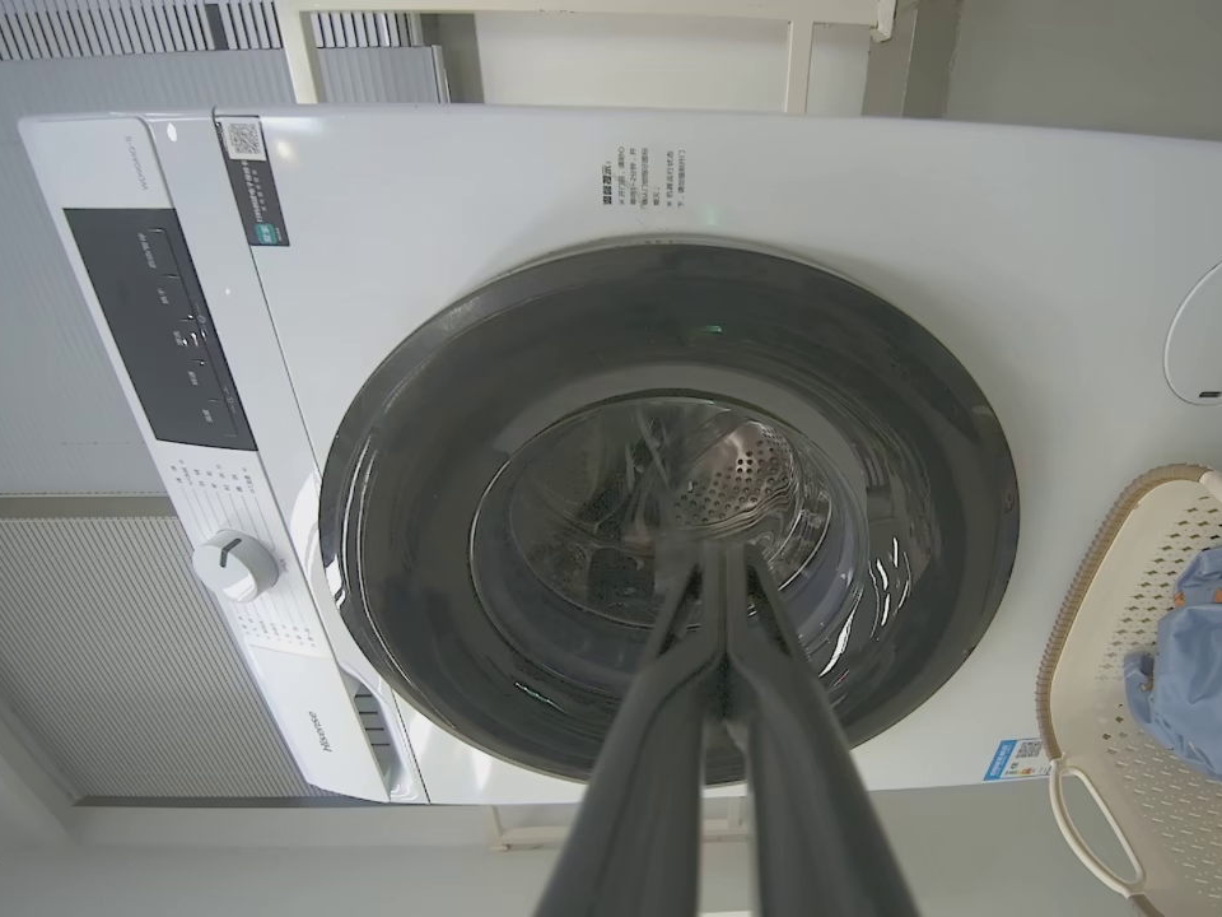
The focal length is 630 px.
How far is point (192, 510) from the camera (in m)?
0.423
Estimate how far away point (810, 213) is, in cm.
35.1
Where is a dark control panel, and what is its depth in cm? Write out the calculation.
Location: (161, 333)
Edge pixels: (118, 208), (200, 444)
Span in the image = sqrt((200 - 118)^2 + (444 - 208)^2) = 250 px
Actual span: about 14.5 cm
Depth = focal length * actual span / span in the image = 630 * 14.5 / 250 = 36.5 cm
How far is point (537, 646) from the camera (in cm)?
51.5
